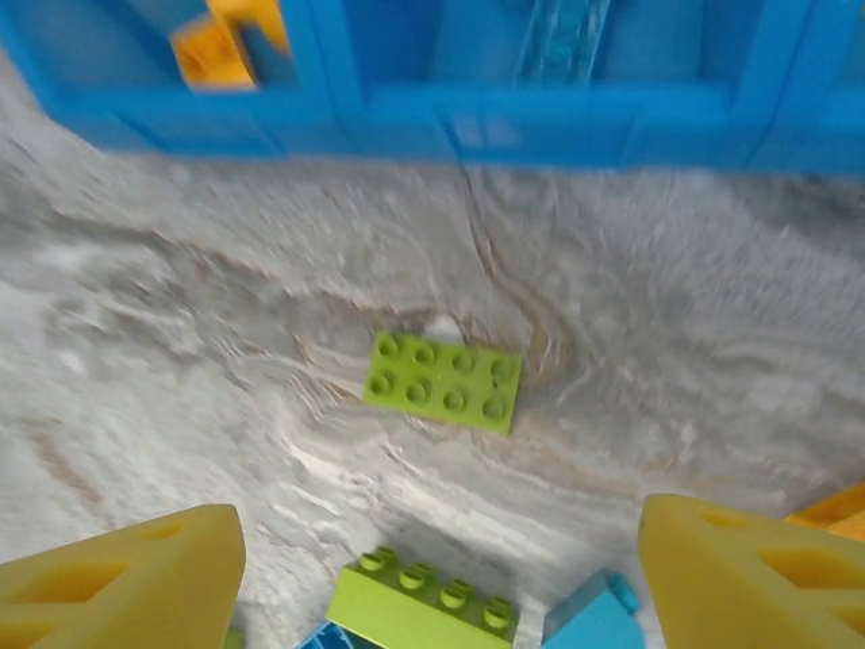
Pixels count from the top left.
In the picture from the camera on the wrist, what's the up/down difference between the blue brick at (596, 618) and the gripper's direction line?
down by 0.082 metres
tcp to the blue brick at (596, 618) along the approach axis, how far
0.040 metres
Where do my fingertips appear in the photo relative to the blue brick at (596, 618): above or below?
above
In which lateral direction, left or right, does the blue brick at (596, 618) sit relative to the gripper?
right
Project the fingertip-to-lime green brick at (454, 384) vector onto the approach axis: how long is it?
0.116 metres
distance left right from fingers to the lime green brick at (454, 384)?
right by 0.008 metres
